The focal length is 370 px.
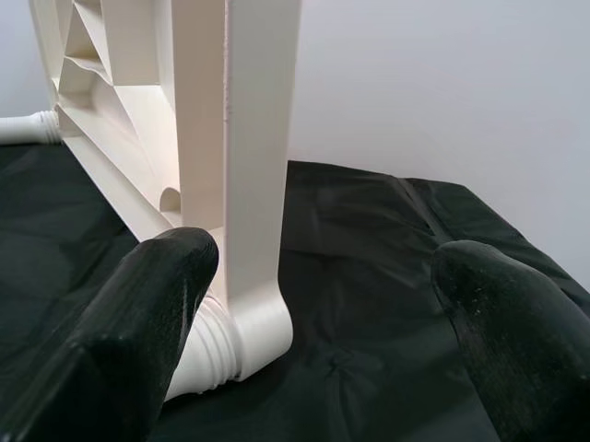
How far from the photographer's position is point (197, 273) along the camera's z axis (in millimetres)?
86

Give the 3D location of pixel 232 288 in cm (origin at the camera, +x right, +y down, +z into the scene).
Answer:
(-3.1, 3.9, 19.6)

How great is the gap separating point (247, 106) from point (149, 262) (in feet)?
0.360

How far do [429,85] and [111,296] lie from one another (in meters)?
0.607

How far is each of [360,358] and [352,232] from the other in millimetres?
172

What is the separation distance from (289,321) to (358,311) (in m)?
0.084

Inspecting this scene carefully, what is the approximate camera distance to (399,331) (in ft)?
0.911

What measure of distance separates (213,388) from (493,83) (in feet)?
1.942

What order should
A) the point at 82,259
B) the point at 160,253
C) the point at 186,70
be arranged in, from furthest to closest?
1. the point at 82,259
2. the point at 186,70
3. the point at 160,253

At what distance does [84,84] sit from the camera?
0.428 m

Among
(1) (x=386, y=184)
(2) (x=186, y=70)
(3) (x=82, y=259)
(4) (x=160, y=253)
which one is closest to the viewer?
(4) (x=160, y=253)

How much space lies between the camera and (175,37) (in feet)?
0.580

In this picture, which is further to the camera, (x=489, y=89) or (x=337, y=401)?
(x=489, y=89)

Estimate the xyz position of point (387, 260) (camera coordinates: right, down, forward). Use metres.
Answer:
(0.093, 0.044, 0.364)

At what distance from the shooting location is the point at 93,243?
318 mm

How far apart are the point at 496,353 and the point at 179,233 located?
7.3 cm

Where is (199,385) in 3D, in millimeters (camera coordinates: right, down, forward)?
(-49, 90, 197)

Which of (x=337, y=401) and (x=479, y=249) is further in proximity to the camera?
(x=337, y=401)

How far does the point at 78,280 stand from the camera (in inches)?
10.83

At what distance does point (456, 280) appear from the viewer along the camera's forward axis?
0.088m

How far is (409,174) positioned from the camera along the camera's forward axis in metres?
0.636

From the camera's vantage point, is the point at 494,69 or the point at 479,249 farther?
the point at 494,69

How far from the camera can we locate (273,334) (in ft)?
0.708
